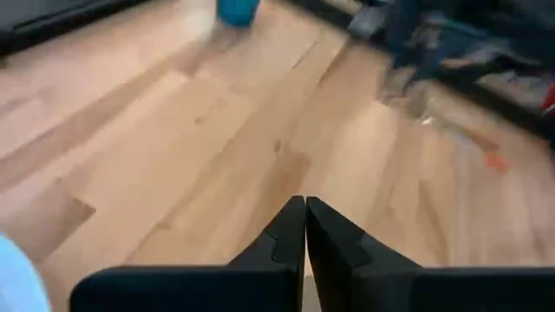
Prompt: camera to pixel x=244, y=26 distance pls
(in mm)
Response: 453 millimetres from the camera.

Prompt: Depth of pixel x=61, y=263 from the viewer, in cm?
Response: Around 19.6 centimetres.

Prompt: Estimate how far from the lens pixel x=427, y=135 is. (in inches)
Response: About 16.7 inches from the camera.

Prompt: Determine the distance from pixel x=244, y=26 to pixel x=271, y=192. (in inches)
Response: Looks like 12.0 inches.

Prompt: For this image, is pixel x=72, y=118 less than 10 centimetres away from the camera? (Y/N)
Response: N

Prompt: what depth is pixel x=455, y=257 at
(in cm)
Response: Pixel x=455, y=257 sits about 30.5 centimetres away.

